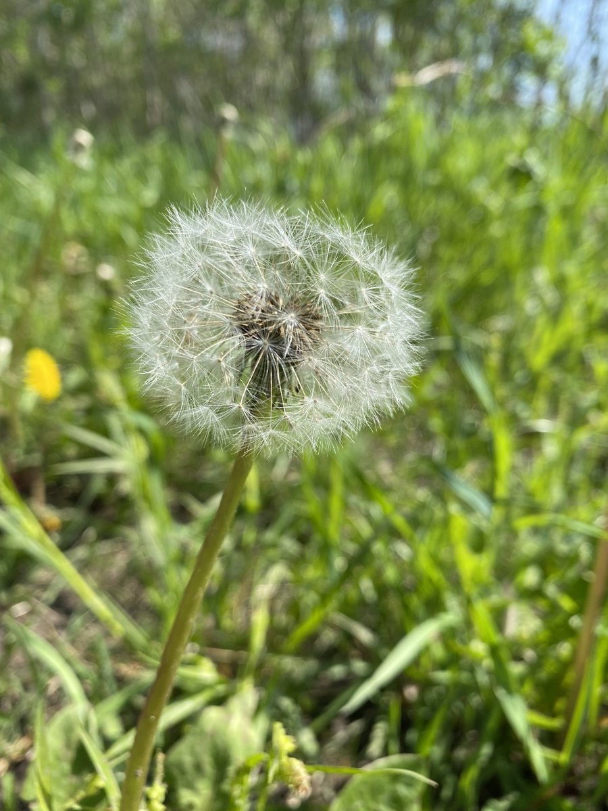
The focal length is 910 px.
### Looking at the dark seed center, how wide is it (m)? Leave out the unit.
0.011

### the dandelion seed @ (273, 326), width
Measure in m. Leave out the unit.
0.049

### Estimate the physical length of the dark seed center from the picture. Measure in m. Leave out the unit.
0.016

